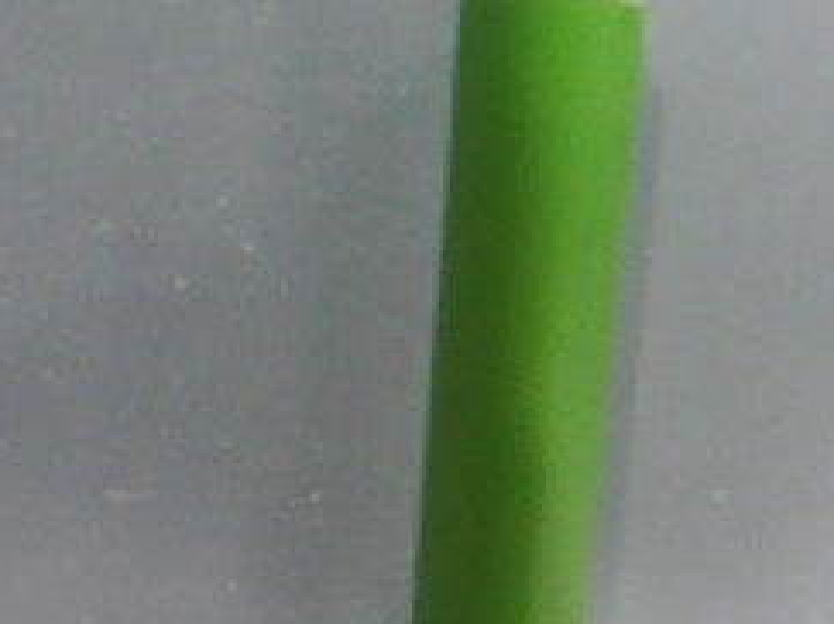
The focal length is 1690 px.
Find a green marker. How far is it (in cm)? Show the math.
Position in the image: (537, 204)
Opposite edges: (416, 562), (587, 576)
Span in pixels = sqrt((587 - 416)^2 + (576 - 562)^2) = 172 px
Actual span ≈ 1.4 cm
Depth = focal length * actual span / span in pixels = 1690 * 1.4 / 172 = 13.8 cm
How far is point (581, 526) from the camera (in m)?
0.142
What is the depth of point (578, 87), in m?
0.133
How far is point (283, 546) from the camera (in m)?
0.154
